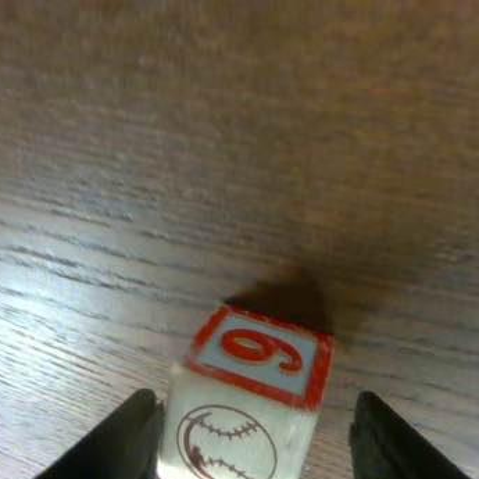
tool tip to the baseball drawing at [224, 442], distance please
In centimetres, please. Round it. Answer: 1 cm.
